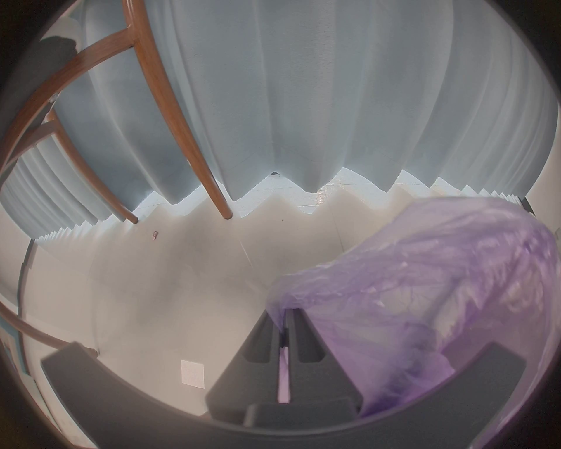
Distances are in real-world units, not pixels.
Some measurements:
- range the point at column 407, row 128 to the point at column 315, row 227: 29.5 cm
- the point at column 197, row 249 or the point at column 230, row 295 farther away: the point at column 197, row 249
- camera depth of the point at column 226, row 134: 23.8 cm
